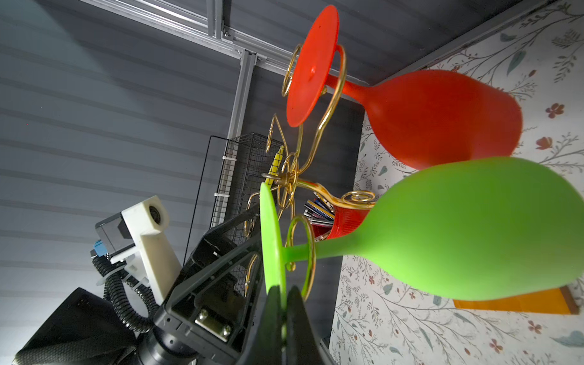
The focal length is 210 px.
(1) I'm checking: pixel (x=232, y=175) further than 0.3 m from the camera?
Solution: Yes
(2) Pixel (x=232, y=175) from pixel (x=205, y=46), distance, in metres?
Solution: 0.321
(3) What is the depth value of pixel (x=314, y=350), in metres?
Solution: 0.063
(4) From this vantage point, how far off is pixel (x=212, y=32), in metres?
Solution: 0.505
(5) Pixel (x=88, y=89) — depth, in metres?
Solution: 0.457
